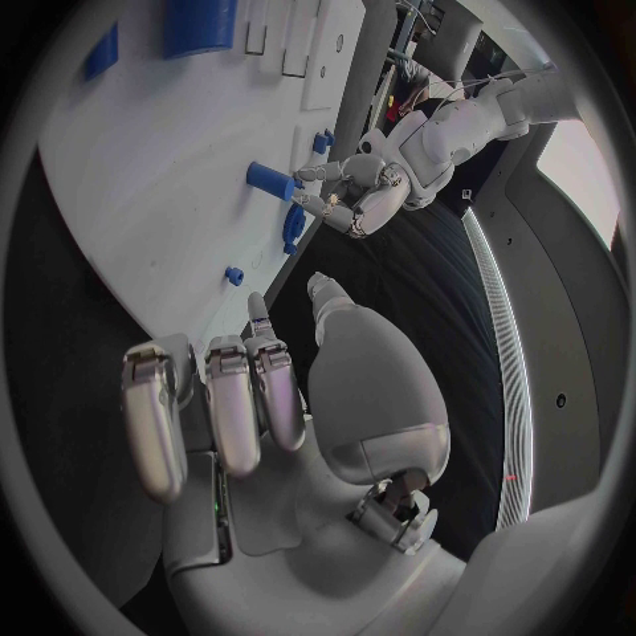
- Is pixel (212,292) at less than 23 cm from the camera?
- yep
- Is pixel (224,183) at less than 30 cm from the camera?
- yep
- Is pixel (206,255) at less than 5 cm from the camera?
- nope
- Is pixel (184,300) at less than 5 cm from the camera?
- nope
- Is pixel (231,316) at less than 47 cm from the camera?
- yep
